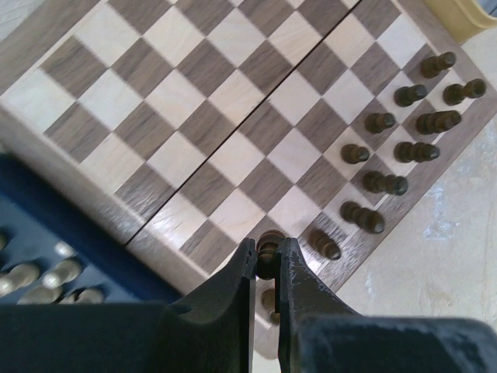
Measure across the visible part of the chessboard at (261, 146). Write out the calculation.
True size: about 33.6 cm
Edge pixels: (6, 146), (465, 146)
Size in the image = 465 - 6 = 459 px
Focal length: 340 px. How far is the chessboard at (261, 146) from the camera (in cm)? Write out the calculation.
Depth = focal length * true size / size in the image = 340 * 33.6 / 459 = 24.9 cm
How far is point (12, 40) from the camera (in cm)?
21.2
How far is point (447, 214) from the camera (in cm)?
30.6
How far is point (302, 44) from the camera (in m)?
0.244
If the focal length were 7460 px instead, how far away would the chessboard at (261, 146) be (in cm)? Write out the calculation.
Depth = focal length * true size / size in the image = 7460 * 33.6 / 459 = 546.1 cm
